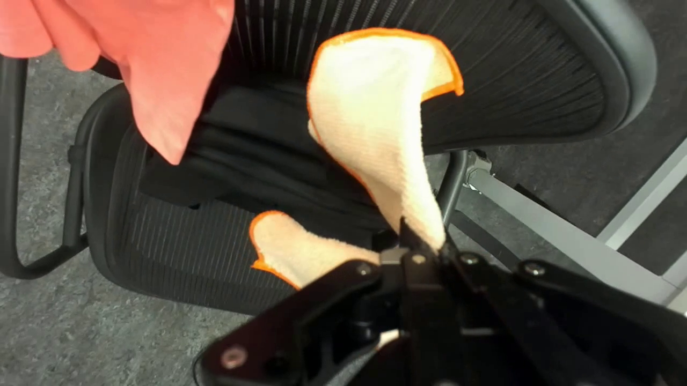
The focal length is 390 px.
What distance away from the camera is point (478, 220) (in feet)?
4.147

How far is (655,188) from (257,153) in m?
1.324

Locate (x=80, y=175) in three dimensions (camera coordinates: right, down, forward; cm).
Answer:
(-43.9, -3.0, 65.3)

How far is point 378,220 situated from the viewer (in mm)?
338

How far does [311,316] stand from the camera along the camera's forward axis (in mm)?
98

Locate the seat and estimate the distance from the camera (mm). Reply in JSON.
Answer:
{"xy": [198, 252], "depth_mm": 785}

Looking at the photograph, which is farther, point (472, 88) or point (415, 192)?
point (472, 88)

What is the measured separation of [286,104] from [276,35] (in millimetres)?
54

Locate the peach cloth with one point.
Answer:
(370, 106)

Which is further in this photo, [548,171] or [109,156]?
[548,171]

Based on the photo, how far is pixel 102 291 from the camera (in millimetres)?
1280

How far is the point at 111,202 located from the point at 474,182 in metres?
0.869

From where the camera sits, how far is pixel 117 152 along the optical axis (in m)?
0.673

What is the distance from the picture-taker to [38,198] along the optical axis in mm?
1158

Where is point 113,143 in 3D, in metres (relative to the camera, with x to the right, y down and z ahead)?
(-0.389, -0.084, 0.663)

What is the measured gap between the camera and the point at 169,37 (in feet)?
0.864

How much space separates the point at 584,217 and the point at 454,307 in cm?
143.3

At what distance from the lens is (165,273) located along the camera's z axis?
0.788 m
